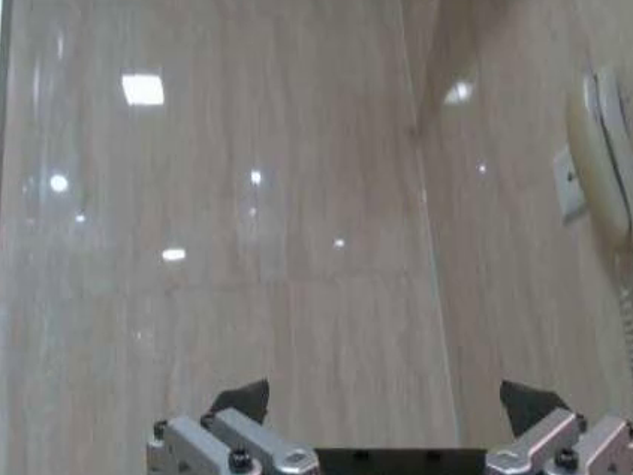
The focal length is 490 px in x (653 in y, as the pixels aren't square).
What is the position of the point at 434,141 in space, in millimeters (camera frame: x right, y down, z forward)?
(333, -201, 1328)

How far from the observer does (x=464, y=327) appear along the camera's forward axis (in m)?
1.191

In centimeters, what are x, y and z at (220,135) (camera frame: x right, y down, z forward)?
(-24.9, -20.3, 131.3)

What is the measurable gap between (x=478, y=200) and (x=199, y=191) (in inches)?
27.33

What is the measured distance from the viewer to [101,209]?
1213 mm

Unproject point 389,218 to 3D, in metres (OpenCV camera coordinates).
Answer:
(0.210, -0.042, 1.353)

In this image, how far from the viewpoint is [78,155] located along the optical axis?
1230 mm

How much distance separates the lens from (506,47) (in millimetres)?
988

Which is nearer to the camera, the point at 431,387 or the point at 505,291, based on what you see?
the point at 505,291

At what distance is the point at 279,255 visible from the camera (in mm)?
1272

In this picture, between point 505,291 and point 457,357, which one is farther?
point 457,357

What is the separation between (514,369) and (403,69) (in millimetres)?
783

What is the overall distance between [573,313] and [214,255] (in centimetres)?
82.4

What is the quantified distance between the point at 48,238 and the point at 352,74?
851 millimetres

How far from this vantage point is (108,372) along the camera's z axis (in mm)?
1131

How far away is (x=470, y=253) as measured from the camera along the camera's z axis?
1.153m

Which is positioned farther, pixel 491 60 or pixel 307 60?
pixel 307 60

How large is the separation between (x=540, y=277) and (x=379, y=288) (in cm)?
48.2

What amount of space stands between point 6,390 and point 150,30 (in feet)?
2.417

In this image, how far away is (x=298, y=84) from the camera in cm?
139.3

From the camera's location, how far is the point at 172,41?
1.348 m
